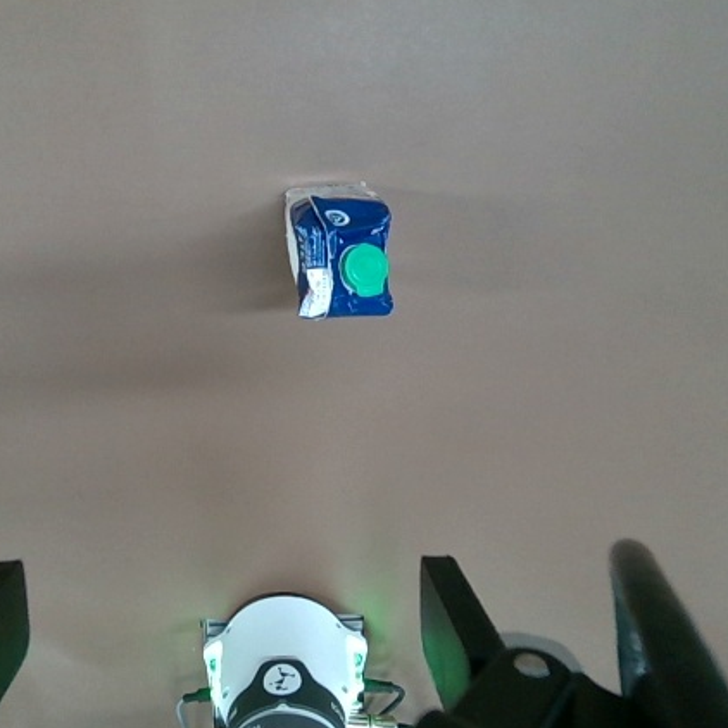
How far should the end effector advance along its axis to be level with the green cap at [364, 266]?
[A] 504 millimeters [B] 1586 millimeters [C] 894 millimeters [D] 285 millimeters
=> [D] 285 millimeters
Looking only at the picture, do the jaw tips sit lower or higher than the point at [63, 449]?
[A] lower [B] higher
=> [A] lower
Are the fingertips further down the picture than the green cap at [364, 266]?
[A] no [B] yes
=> [B] yes
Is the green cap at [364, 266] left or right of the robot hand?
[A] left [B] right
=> [B] right
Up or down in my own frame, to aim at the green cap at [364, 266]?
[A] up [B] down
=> [A] up
